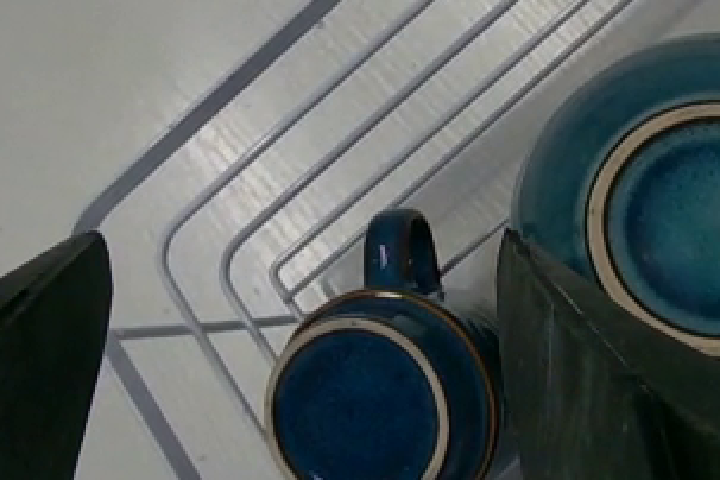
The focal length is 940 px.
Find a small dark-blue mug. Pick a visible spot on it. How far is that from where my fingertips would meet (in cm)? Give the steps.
Where the fingertips would meet: pixel (298, 259), depth ≈ 14.9 cm
Small dark-blue mug: pixel (386, 402), depth ≈ 23.3 cm
Ahead = object depth − fingertip depth = 23.3 − 14.9 = 8.4 cm
Right of the fingertips ≈ 1.9 cm
Down from the fingertips ≈ 4.6 cm
Straight-line distance = √(ahead² + right² + down²) = √(8.4² + 1.9² + 4.6²) = 9.8 cm
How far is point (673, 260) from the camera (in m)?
0.222
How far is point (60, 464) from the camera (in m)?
0.126
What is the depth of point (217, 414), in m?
0.365
